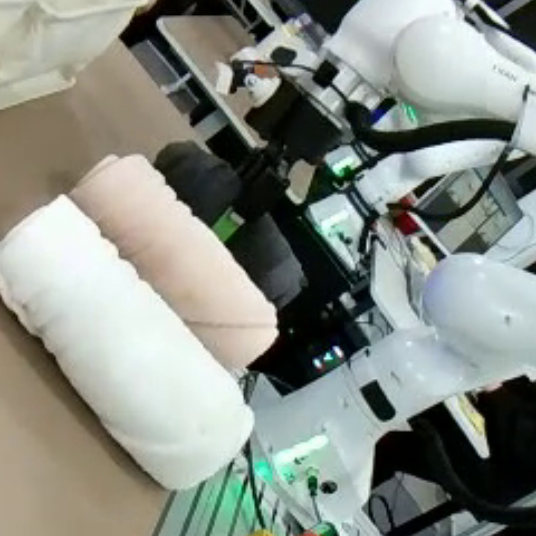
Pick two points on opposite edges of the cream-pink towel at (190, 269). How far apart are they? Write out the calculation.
True size ~ 21.0 cm
Opposite edges: (97, 166), (262, 350)
Apparent size = sqrt((262 - 97)**2 + (350 - 166)**2) = 247 px
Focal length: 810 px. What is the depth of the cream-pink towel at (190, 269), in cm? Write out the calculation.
Distance = focal length * true size / apparent size = 810 * 21.0 / 247 = 68.9 cm
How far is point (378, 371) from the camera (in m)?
1.02
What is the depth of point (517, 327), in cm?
89.5
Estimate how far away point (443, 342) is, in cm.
100.2
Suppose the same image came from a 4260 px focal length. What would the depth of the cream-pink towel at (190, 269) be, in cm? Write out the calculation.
Distance = focal length * true size / apparent size = 4260 * 21.0 / 247 = 362.2 cm
